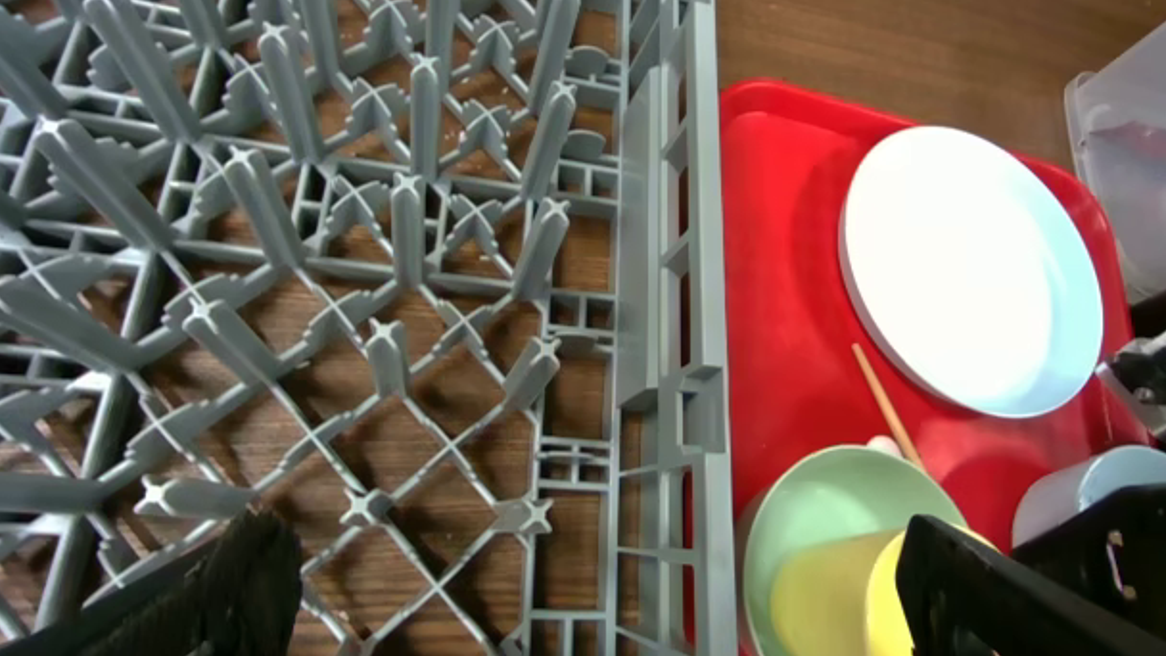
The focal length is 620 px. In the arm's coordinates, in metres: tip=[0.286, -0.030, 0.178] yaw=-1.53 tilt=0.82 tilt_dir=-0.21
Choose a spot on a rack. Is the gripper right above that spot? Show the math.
Rack: pixel (369, 269)
Going straight down, the gripper lands at: (489, 542)
Offset right in the image: about -0.060 m
Offset up in the image: about 0.115 m
Image right, in the arm's axes = (cos(yaw), sin(yaw)) = (cos(-1.53), sin(-1.53)) = (0.041, -0.999)
Image up, in the arm's axes = (-sin(yaw), cos(yaw)) = (0.999, 0.041)
Move = offset right * image right + offset up * image up = -0.060 * (0.041, -0.999) + 0.115 * (0.999, 0.041) = (0.112, 0.065) m
Goal = tip + move = (0.286, -0.030) + (0.112, 0.065) = (0.398, 0.035) m
Distance to move = sqrt(0.112^2 + 0.065^2) = 0.129 m
Lined up (within 0.02 m)? 0.129 >= 0.02, so no
